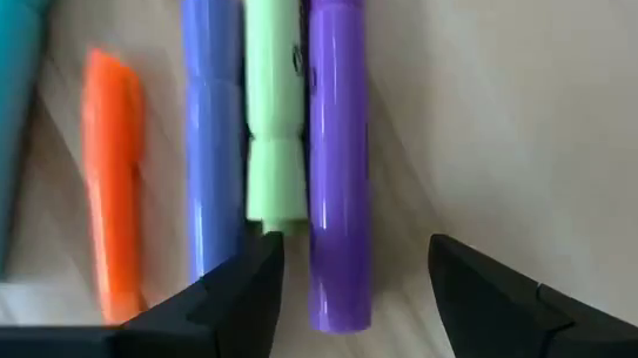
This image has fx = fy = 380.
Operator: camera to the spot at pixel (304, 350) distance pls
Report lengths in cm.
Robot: 12.1
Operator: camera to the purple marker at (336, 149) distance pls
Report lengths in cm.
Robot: 10.6
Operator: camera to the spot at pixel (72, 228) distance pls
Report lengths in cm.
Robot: 12.6
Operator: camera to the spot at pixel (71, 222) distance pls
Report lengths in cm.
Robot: 12.7
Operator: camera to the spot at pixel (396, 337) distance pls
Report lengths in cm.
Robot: 12.0
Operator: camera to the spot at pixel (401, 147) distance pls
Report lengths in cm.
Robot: 11.9
